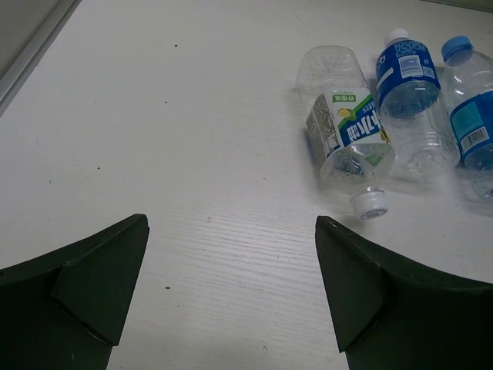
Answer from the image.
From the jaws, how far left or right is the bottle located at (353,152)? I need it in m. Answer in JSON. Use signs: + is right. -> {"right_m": 0.108}
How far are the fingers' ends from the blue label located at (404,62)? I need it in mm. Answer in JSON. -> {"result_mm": 314}
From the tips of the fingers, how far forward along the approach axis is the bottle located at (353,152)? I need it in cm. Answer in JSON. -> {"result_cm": 12.0}
